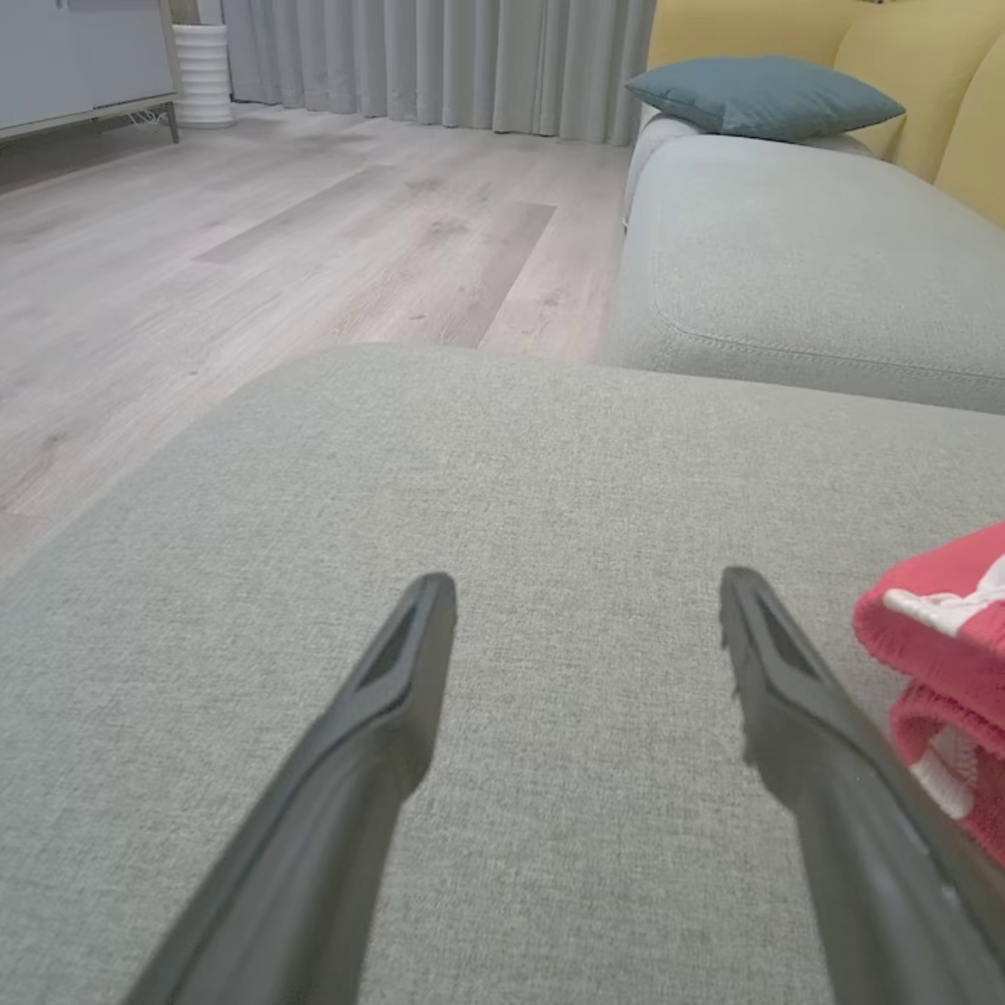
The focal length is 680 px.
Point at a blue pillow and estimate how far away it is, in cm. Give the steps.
Pixel: (785, 99)
Edge pixels: (639, 98), (891, 98)
Apparent span = 891 − 639 = 252 px
True span ≈ 57.8 cm
Distance from the camera = focal length × true span / apparent span = 680 × 57.8 / 252 = 156.0 cm
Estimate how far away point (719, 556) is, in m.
0.272
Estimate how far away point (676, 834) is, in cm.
18.4
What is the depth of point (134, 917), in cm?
16.2
